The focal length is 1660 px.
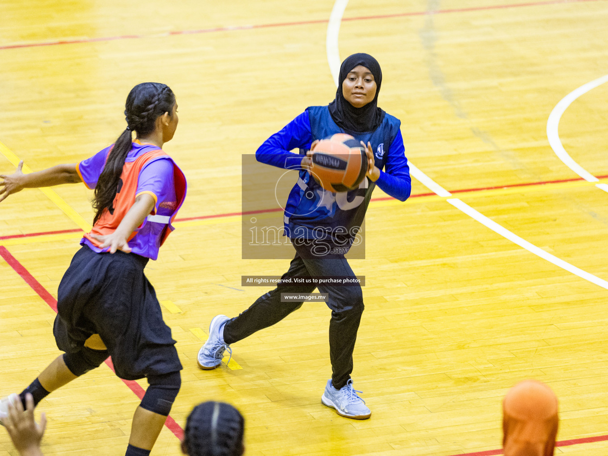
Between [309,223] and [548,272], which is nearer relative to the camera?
[309,223]

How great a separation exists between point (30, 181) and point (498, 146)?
8.93 meters

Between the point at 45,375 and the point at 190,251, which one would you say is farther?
the point at 190,251

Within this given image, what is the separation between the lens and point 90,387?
955 centimetres

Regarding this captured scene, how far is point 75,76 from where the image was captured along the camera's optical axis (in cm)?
1881

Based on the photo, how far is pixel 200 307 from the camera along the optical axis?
1123cm

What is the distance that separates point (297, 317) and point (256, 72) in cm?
848

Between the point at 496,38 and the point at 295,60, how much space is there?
9.72 ft

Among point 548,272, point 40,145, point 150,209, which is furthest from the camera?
point 40,145

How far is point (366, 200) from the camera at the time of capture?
898 cm

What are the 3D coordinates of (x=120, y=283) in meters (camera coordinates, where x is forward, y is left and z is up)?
(7.32, 0.81, -0.24)

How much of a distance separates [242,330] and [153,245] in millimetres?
2309

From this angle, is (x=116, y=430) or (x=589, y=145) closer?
(x=116, y=430)

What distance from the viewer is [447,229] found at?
13.4 m

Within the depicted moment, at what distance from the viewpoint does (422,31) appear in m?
21.9

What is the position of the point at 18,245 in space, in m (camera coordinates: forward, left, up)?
(12.55, 2.15, -0.13)

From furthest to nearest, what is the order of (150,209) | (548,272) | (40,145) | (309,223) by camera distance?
(40,145), (548,272), (309,223), (150,209)

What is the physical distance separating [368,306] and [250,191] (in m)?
3.42

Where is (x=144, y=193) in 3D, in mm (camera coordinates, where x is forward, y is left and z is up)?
(7047, 674, 144)

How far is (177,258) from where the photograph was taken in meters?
12.5

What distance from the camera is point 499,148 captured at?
16141mm

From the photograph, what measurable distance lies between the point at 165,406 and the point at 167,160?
109cm

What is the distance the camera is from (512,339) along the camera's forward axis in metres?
10.6
